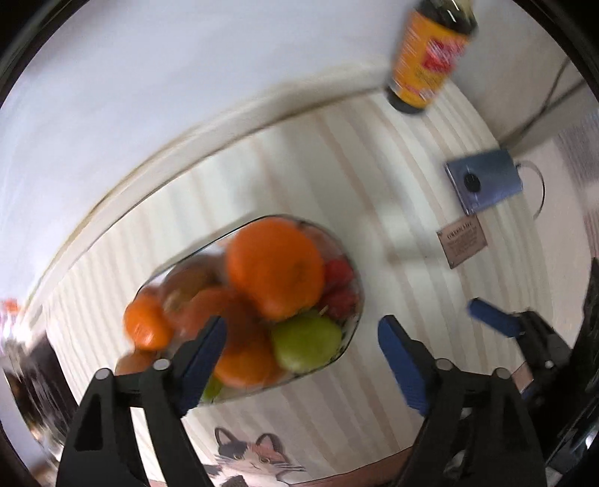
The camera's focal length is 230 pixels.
Assess if the green apple located at (307, 343) is at a larger distance from the camera than the spot at (181, 165). -> no
If you measured straight from the blue phone located at (485, 182) to the big orange located at (275, 268) with a ruler, what would you get? -> 29.8 centimeters
In three-dimensional space, how far apart are the striped tablecloth located at (299, 175) and the small brown sign located at (463, 241)? -> 21.6 centimeters
Which has more distance from the camera: the striped tablecloth located at (299, 175) or the spot at (146, 320)? -> the striped tablecloth located at (299, 175)
What is the depth value of the blue phone located at (485, 182)? -> 22.8 centimeters
How far off is the green apple located at (307, 343) from the spot at (181, 165)? -> 24.5 centimeters
Find the distance between the small brown sign located at (463, 241) and the camera. -> 23.3 centimeters
